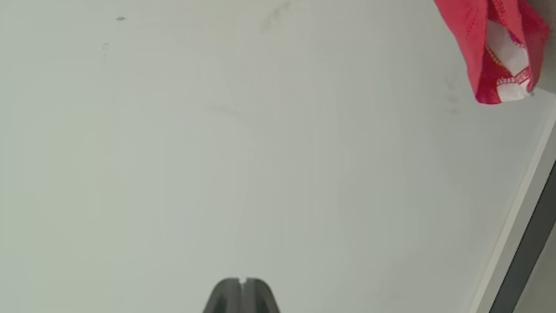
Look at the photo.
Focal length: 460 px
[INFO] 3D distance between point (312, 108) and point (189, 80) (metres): 0.147
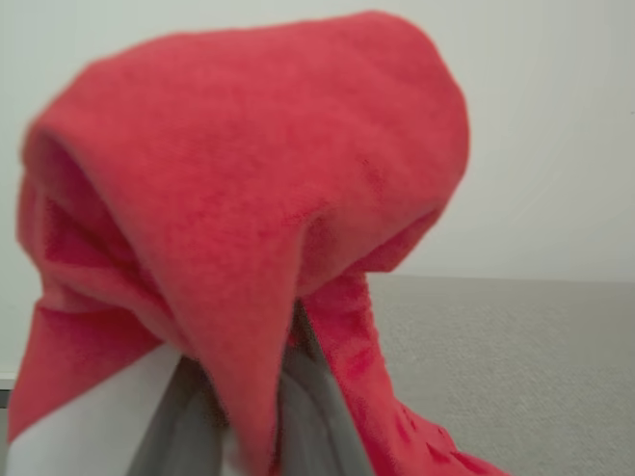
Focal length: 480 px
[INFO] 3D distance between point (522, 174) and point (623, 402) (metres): 0.424
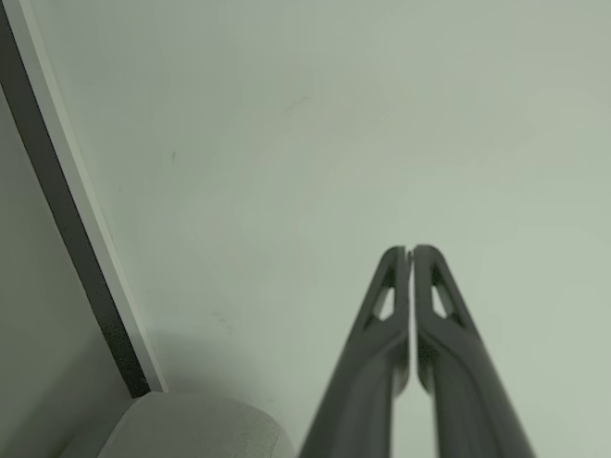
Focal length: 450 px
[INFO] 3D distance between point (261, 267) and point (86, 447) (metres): 0.336
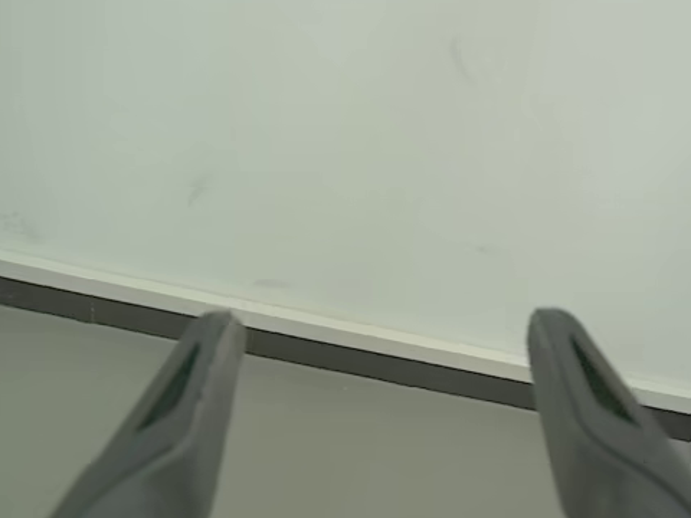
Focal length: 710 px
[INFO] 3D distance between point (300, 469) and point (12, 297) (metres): 0.367
